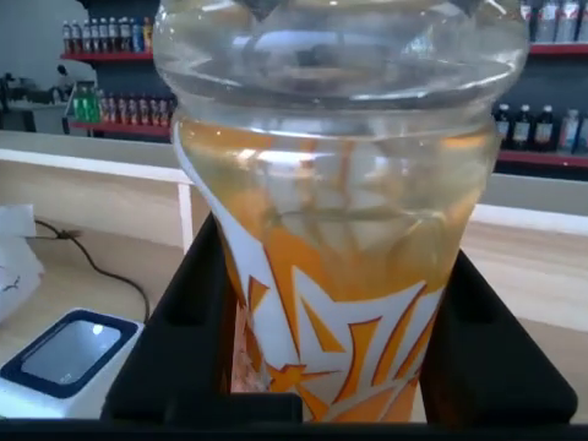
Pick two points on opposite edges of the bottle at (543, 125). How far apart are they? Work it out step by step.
Actual size ≈ 16.8 cm
Opposite edges: (543, 107), (543, 151)
Apparent size = 151 - 107 = 44 px
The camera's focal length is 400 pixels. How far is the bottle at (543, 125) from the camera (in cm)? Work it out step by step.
Depth = focal length · actual size / apparent size = 400 · 16.8 / 44 = 152.7 cm
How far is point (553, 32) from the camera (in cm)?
145.9
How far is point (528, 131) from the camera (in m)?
1.527
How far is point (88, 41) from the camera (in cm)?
214.7
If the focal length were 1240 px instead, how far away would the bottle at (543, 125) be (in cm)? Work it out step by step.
Depth = focal length · actual size / apparent size = 1240 · 16.8 / 44 = 473.5 cm
